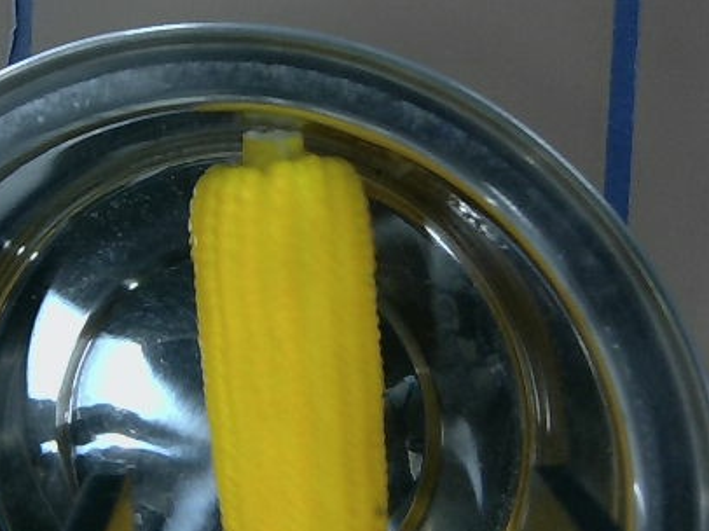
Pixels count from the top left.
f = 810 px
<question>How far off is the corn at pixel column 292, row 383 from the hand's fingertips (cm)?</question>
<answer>Approximately 7 cm</answer>
